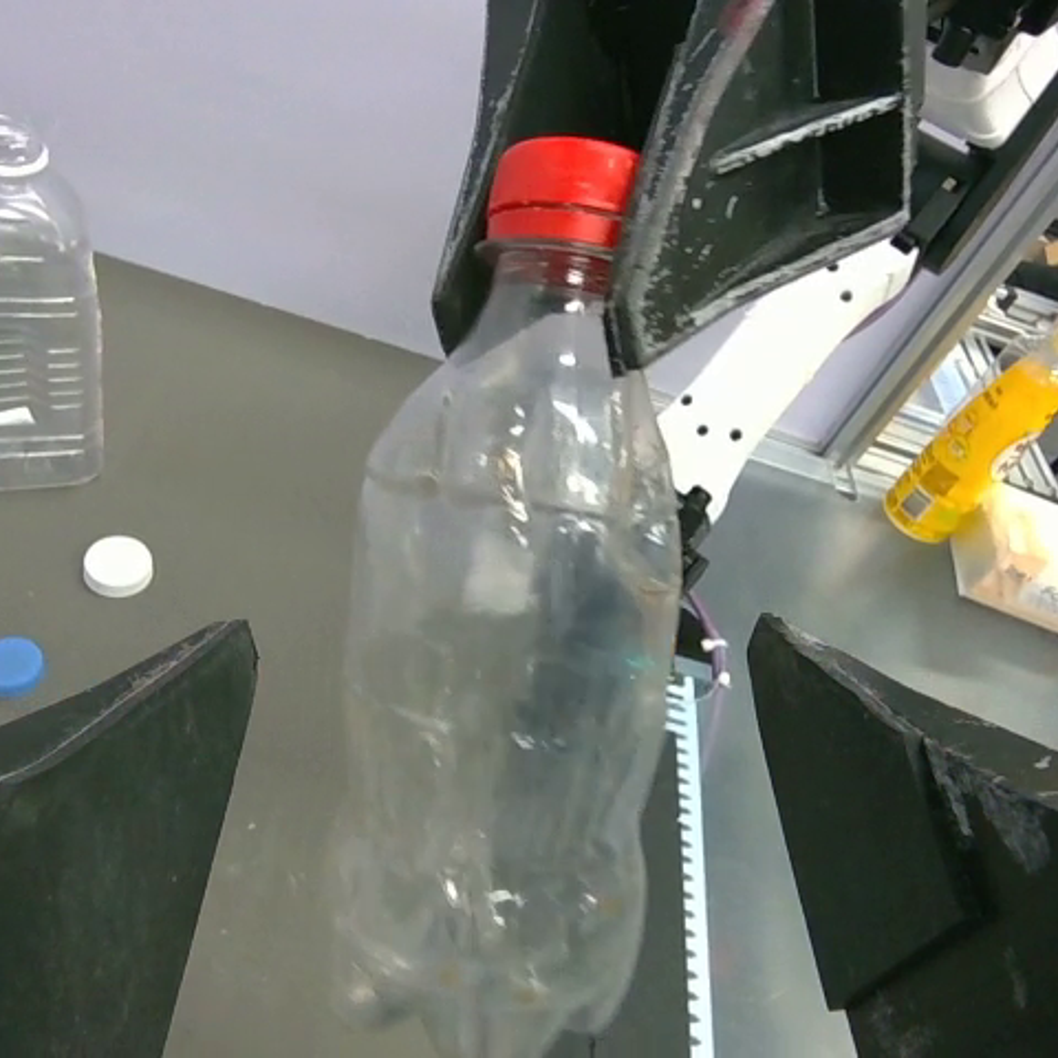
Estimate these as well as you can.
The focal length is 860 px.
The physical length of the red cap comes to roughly 2.3 cm.
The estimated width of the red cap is 1.6 cm.
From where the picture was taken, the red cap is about 13.7 cm away.
